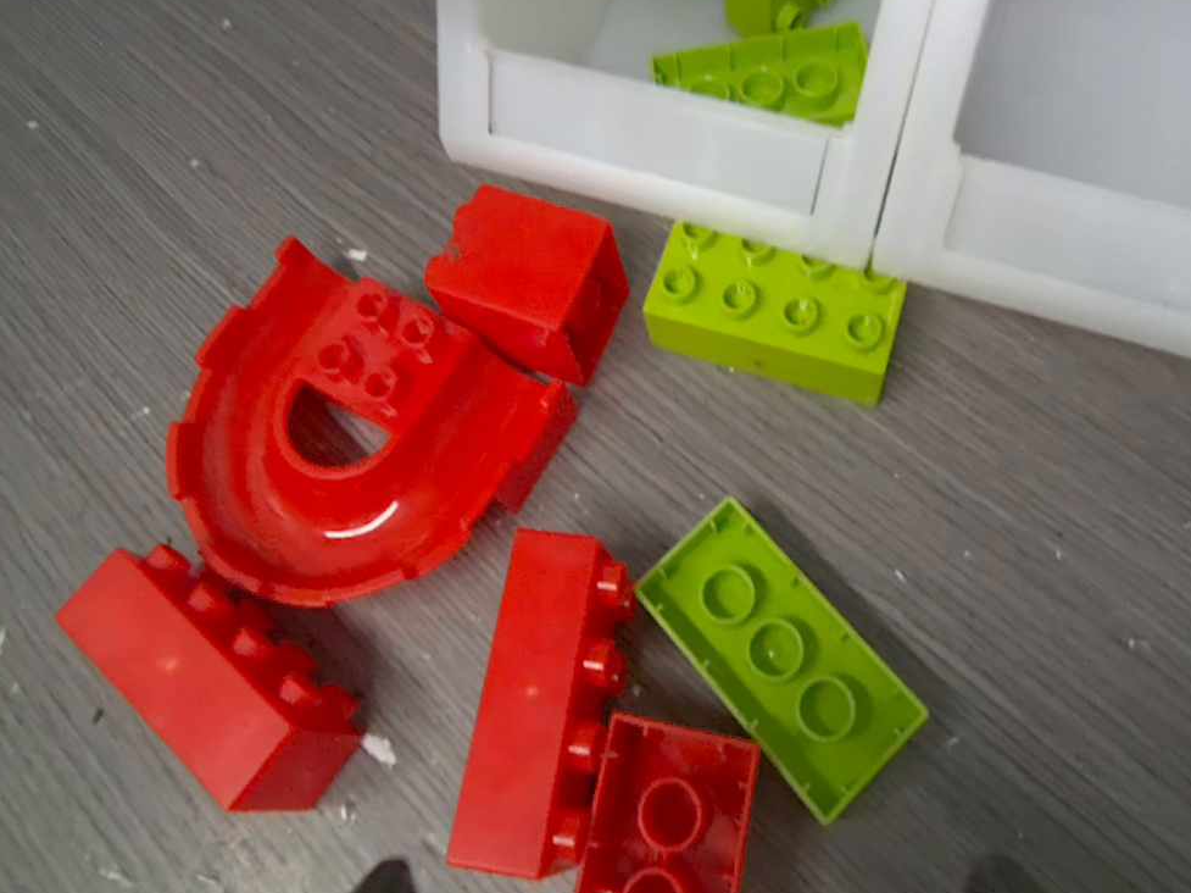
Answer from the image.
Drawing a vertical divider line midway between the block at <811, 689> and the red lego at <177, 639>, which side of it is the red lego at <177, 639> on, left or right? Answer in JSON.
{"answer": "left"}
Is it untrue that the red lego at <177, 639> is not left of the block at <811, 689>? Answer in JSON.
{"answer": "yes"}
